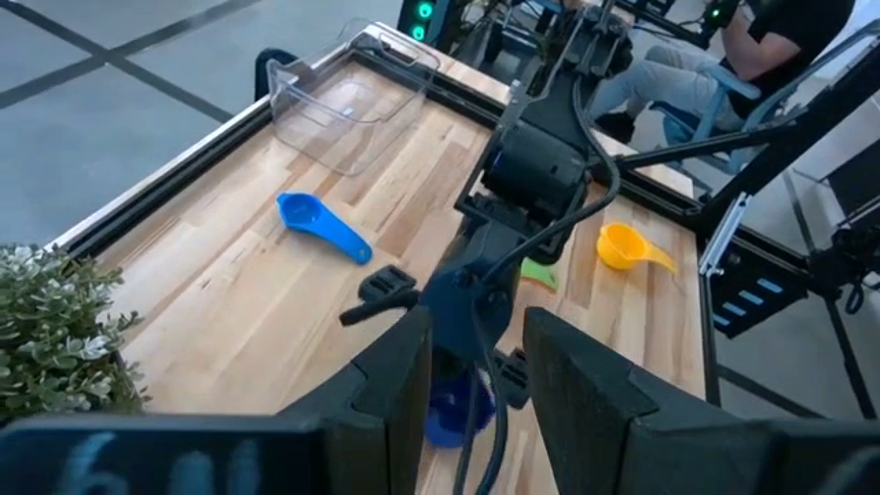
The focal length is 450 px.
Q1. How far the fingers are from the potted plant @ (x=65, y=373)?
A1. Close to 253 mm.

